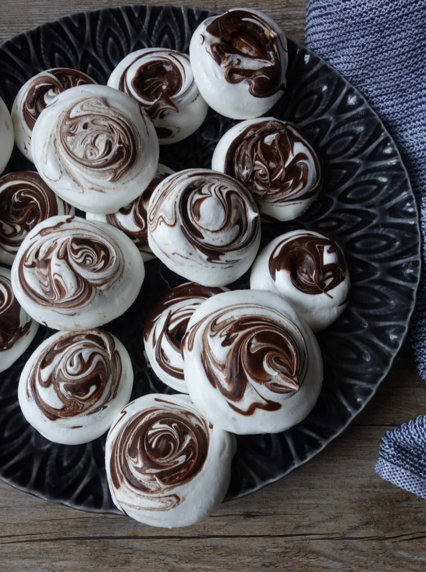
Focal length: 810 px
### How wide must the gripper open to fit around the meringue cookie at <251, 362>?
2.4 inches

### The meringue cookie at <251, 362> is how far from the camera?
14.3 inches

